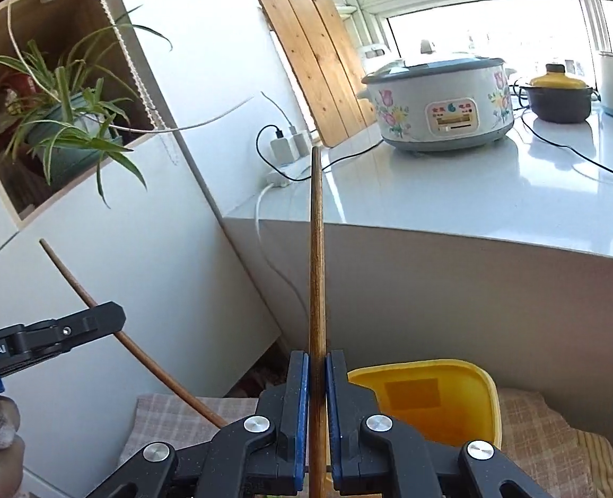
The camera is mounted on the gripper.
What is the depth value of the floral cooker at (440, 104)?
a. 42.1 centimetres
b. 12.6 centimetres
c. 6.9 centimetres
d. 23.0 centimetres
a. 42.1 centimetres
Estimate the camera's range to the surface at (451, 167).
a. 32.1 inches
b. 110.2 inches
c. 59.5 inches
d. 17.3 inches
d. 17.3 inches
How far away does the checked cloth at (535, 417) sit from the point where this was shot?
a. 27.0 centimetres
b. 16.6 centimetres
a. 27.0 centimetres
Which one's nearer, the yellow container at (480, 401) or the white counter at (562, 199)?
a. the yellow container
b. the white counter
a. the yellow container
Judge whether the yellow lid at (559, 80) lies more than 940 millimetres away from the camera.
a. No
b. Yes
a. No
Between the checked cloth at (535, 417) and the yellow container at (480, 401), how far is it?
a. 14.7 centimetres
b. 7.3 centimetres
a. 14.7 centimetres
